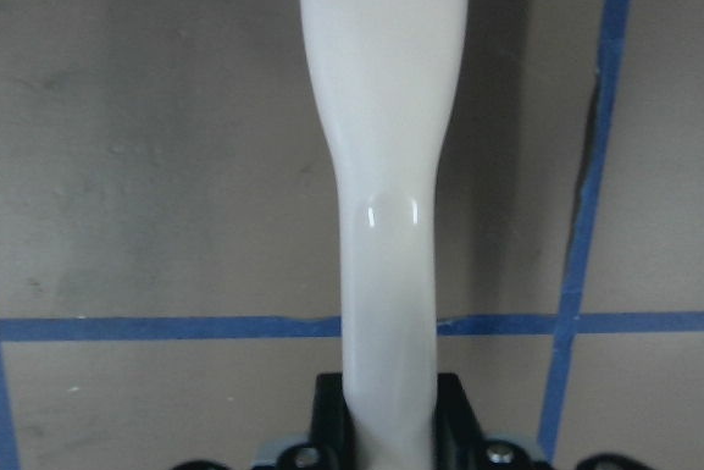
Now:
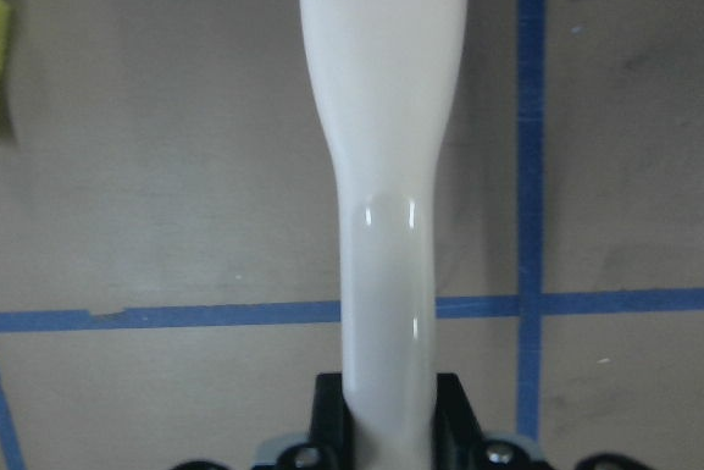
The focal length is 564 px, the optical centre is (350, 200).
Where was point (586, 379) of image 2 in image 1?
[61, 407]
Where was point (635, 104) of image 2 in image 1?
[61, 125]
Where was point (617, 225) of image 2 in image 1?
[65, 250]
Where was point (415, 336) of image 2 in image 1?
moved
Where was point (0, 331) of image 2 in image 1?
out of view
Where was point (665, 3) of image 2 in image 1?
[76, 22]
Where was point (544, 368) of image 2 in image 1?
[14, 395]
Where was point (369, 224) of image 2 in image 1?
moved
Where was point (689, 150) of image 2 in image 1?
[128, 178]
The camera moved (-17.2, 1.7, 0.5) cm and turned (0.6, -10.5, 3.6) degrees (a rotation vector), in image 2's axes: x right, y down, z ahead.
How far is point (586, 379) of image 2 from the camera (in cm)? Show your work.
Match in image 1: (61, 407)
Lens distortion: small
Corrected for the turn = (61, 407) rotated by (-0.6, 10.5, -3.6) degrees = (193, 413)
Parallax in x = 193 - 586 = -393 px
Pixels from centre = 193 - 350 = -157 px
Depth = (focal length · move right - pixels from centre · move ahead) / parallax = (564 · (-17.2) - (-157) · 0.5) / (-393) = (-9700.8 - (-78.5)) / (-393) = -9622.3 / (-393) = 24.5 cm
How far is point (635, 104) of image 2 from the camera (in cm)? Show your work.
Match in image 1: (61, 125)
Lens distortion: small
Corrected for the turn = (61, 125) rotated by (-0.6, 10.5, -3.6) degrees = (178, 150)
Parallax in x = 178 - 635 = -457 px
Pixels from centre = 178 - 350 = -172 px
Depth = (focal length · move right - pixels from centre · move ahead) / parallax = (564 · (-17.2) - (-172) · 0.5) / (-457) = (-9700.8 - (-86)) / (-457) = -9614.8 / (-457) = 21.0 cm
